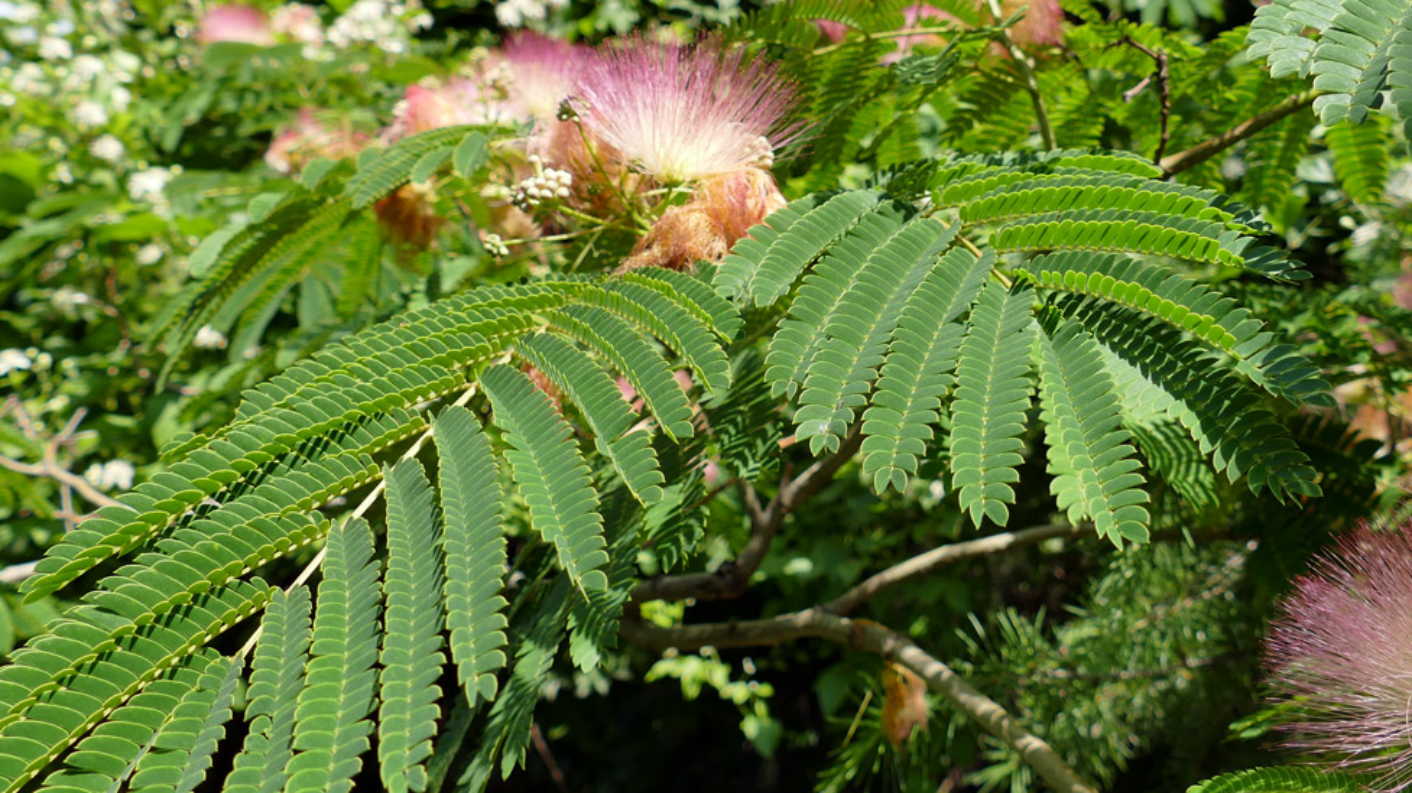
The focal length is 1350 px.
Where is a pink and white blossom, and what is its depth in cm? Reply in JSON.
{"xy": [685, 106], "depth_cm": 36.2}
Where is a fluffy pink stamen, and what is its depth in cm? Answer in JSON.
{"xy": [1389, 655], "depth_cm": 28.7}
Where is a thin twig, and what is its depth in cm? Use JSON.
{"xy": [918, 665], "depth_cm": 40.2}
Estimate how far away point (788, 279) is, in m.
0.289
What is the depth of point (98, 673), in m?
0.233
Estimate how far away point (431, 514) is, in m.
0.266
